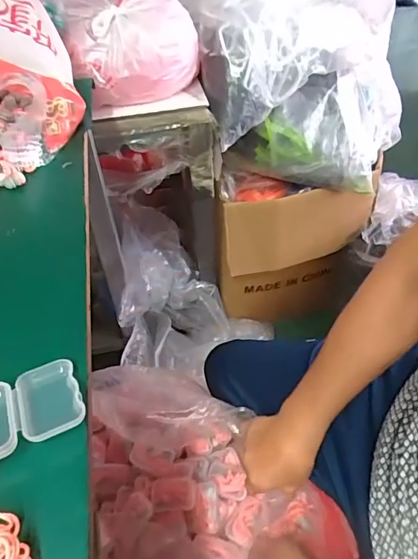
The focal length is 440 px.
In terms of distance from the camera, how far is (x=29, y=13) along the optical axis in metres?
0.493

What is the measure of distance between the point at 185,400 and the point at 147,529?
148mm

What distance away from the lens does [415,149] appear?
1.841 meters

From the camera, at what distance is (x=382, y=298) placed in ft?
1.295

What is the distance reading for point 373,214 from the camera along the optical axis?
1006 mm

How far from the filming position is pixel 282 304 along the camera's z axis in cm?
115.3

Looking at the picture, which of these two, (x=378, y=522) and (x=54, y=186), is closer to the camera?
(x=378, y=522)

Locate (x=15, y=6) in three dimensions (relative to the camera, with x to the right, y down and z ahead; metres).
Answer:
(-0.211, -0.298, 0.484)

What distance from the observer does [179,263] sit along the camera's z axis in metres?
1.006

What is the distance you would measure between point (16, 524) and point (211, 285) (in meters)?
0.779

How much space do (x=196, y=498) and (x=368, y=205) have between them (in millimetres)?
698

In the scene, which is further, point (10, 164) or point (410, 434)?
point (10, 164)

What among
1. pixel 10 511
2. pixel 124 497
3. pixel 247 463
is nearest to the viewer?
pixel 10 511

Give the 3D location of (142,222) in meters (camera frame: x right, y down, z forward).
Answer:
(-0.148, -0.127, 0.993)

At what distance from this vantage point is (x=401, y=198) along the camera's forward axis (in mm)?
975

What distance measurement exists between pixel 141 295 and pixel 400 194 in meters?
0.611

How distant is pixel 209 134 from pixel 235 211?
0.186 metres

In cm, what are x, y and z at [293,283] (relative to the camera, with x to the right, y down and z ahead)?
(21.3, 0.9, 111.0)

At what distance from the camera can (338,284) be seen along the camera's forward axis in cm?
116.2

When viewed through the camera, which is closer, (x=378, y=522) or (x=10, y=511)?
(x=10, y=511)

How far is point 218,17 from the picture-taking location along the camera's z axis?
71.7cm

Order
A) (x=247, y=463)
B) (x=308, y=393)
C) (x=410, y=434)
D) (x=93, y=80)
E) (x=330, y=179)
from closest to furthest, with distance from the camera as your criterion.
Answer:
(x=410, y=434), (x=308, y=393), (x=247, y=463), (x=93, y=80), (x=330, y=179)

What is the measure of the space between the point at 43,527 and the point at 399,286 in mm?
318
